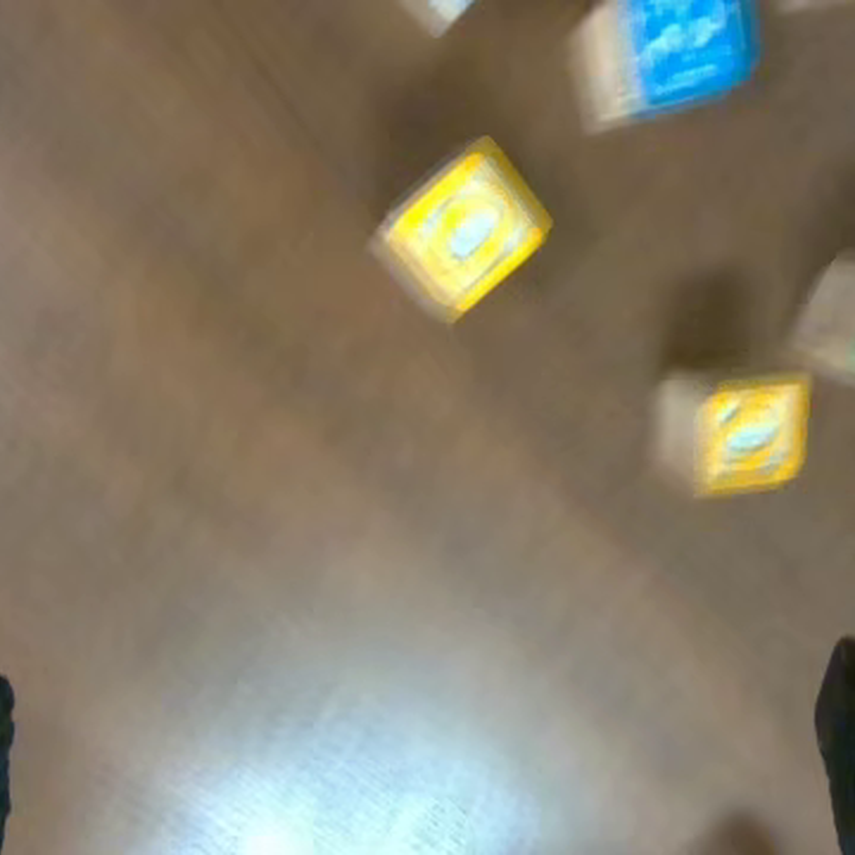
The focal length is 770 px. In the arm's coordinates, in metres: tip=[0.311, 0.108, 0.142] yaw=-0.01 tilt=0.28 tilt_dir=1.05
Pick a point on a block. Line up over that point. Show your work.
Block: at (471, 224)
Where the gripper would land: (319, 434)
Error right in the image ~ 0.037 m
Error up in the image ~ 0.063 m
Image right, in the arm's axes = (cos(yaw), sin(yaw)) = (cos(-0.01), sin(-0.01)) = (1.000, -0.010)
Image up, in the arm's axes = (-sin(yaw), cos(yaw)) = (0.010, 1.000)
Move = error right * image right + error up * image up = 0.037 * (1.000, -0.010) + 0.063 * (0.010, 1.000) = (0.038, 0.063) m
Target = tip + move = (0.311, 0.108) + (0.038, 0.063) = (0.349, 0.171) m
Distance to move = sqrt(0.038**2 + 0.063**2) = 0.074 m
Lined up before the move (within 0.02 m)? 0.074 >= 0.02, so no
